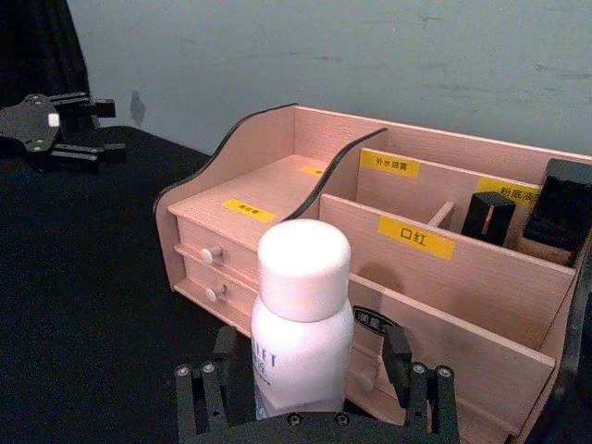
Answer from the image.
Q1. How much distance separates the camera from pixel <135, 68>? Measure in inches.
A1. 28.4

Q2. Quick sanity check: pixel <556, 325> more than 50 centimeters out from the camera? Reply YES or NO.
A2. NO

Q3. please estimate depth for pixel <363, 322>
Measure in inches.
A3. 8.4

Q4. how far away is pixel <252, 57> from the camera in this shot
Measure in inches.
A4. 20.3

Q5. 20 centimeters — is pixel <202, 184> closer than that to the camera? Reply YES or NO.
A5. NO

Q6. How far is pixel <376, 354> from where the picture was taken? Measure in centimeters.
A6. 21.9

